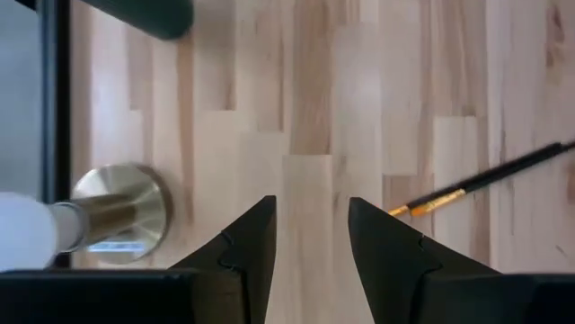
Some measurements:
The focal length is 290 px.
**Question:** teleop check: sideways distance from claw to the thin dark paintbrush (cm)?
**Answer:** right 10.3 centimeters

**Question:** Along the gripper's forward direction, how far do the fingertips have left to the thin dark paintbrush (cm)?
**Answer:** 12.7 centimeters

